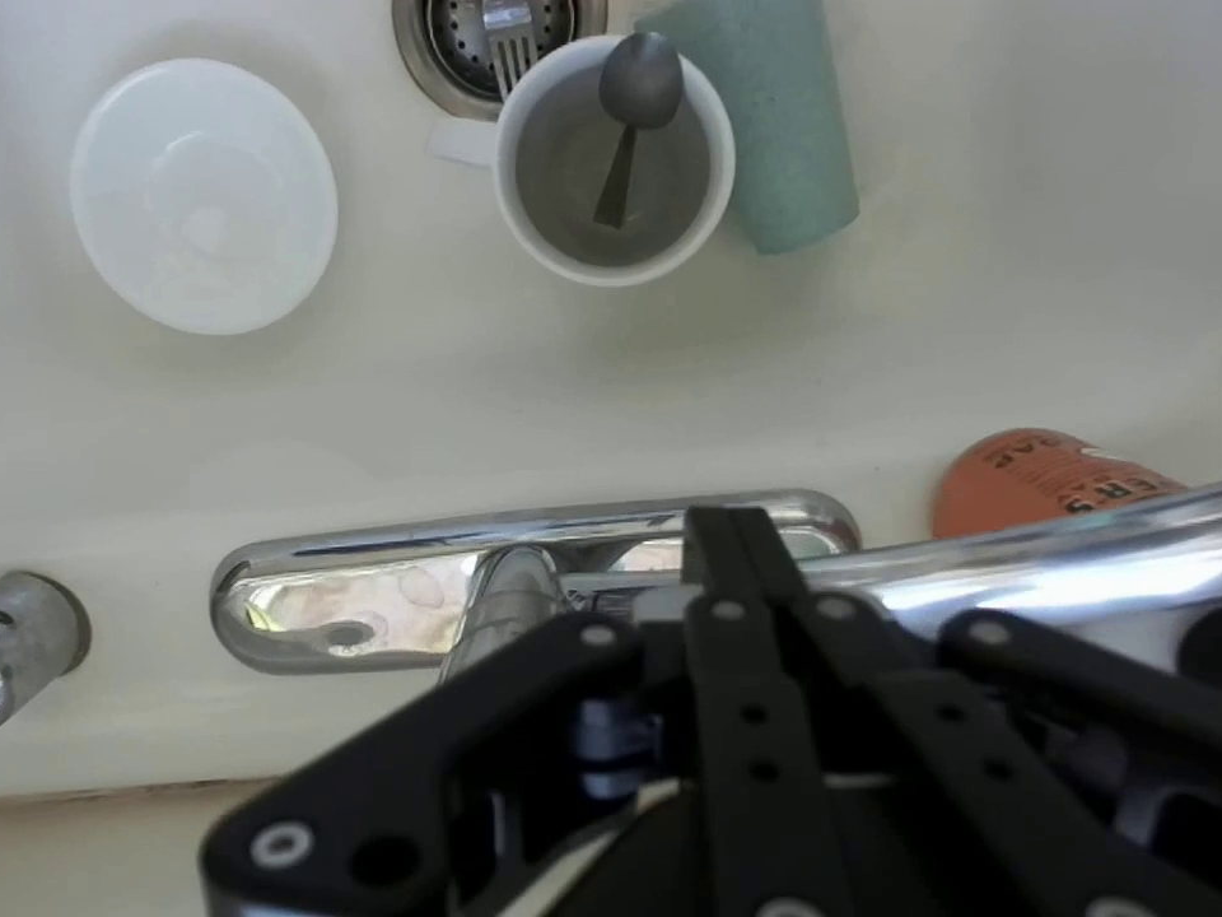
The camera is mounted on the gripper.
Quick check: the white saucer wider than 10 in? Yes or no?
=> no
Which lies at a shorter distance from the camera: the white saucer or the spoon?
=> the spoon
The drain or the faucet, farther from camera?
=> the drain
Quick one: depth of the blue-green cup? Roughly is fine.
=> ~17 in
